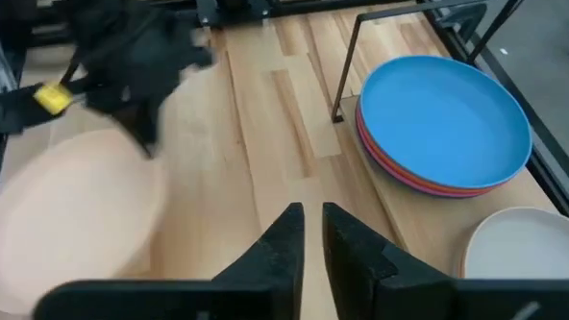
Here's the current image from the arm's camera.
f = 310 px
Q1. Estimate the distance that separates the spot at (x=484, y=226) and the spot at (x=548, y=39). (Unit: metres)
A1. ~2.248 m

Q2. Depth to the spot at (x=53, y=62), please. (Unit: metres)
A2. ~0.520 m

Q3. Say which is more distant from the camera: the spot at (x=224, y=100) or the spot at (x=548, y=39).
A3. the spot at (x=548, y=39)

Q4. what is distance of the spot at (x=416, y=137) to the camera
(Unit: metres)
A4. ~0.386 m

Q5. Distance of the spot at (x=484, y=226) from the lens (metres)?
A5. ~0.333 m

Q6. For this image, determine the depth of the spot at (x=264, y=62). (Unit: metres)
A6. ~0.535 m

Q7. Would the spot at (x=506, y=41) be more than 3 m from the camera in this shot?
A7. no

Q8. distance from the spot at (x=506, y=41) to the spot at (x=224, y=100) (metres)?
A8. ~2.101 m

